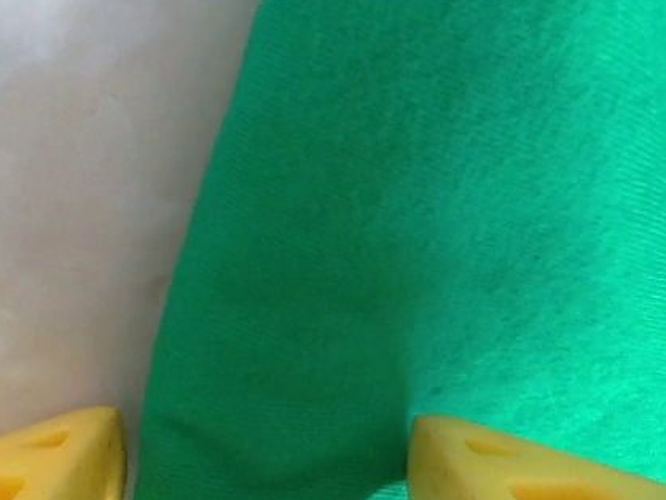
the spot at (153, 258) depth from viewpoint (millimetres): 91
depth of the spot at (225, 39) (millimetres): 88
camera range to the spot at (359, 58) (millimetres): 85
the spot at (575, 27) camera distance (millimetres): 96
distance camera to the spot at (537, 378) (millimetres): 110
estimated 3D distance, the spot at (255, 187) to the spot at (153, 258) (millimetres): 20
